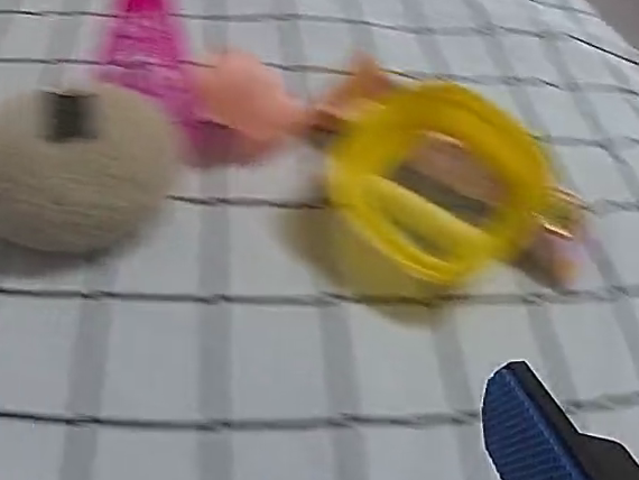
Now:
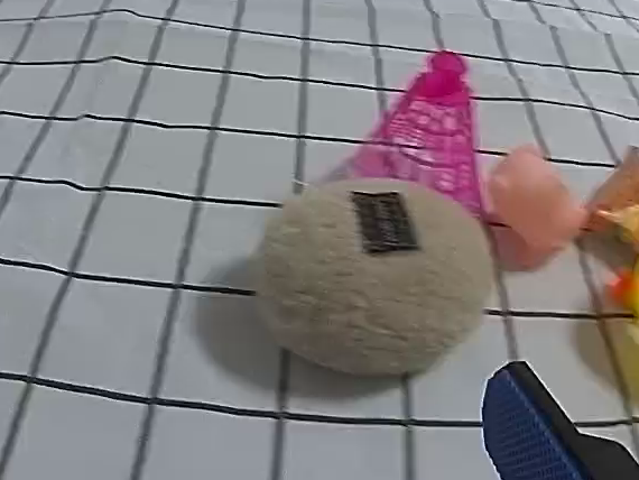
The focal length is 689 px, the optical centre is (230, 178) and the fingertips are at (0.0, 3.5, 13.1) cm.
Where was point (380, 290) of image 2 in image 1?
[58, 173]
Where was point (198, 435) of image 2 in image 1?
out of view
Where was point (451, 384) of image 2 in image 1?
[132, 261]
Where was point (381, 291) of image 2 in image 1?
[58, 173]
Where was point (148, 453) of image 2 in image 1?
out of view
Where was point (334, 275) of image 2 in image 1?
[16, 161]
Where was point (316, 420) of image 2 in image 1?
[13, 293]
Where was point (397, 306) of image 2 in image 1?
[73, 187]
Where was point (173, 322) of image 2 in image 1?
out of view
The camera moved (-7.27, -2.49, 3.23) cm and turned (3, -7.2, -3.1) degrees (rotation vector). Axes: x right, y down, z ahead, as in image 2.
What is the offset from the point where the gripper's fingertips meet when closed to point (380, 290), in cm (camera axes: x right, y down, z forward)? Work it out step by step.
Same point in image 1: (58, 173)
Lens distortion: small
Without the rotation = (58, 173) rotated by (-3, 7.2, 3.1) degrees = (147, 202)
Parallax in x = 147 - 380 = -233 px
Pixels from centre = 147 - 230 = -83 px
Depth = (focal length · move right - pixels from centre · move ahead) / parallax = (689 · (-7.27) - (-83) · 3.23) / (-233) = (-5009.03 - (-268.09)) / (-233) = -4740.94 / (-233) = 20.3 cm
Right of the camera ≈ 4.6 cm
Down from the camera ≈ 3.4 cm
From the fingertips = (right, down, depth) - fingertips = (4.6, 3.4, 20.3) - (0.0, 3.5, 13.1) = (4.6, -0.1, 7.2) cm
Between the fingers? no
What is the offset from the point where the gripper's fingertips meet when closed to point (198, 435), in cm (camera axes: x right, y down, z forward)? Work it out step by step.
Same point in image 1: out of view, so can't triangulate
Depth ≈ 19.3 cm
Right of the camera ≈ -0.9 cm
Down from the camera ≈ 7.6 cm
From the fingertips = (right, down, depth) - fingertips = (-0.9, 7.6, 19.3) - (0.0, 3.5, 13.1) = (-0.9, 4.1, 6.2) cm
Between the fingers? no
